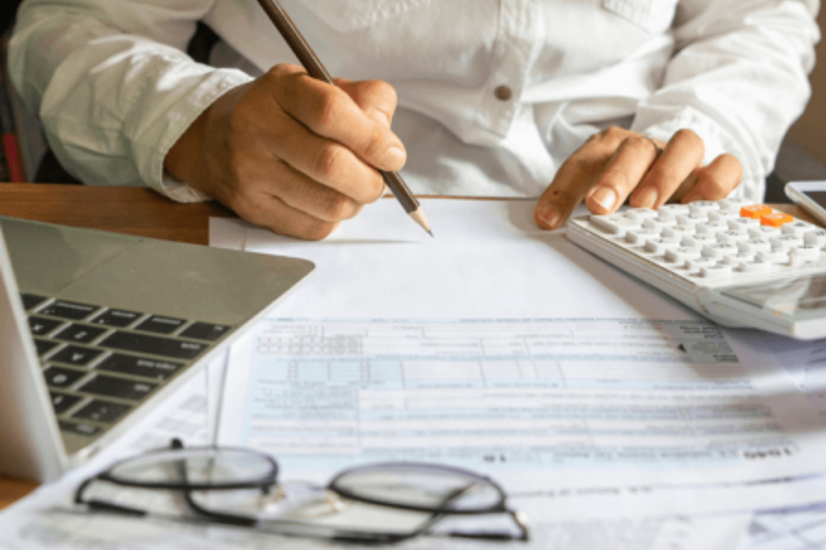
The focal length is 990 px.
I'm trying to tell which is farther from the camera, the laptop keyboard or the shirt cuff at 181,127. the shirt cuff
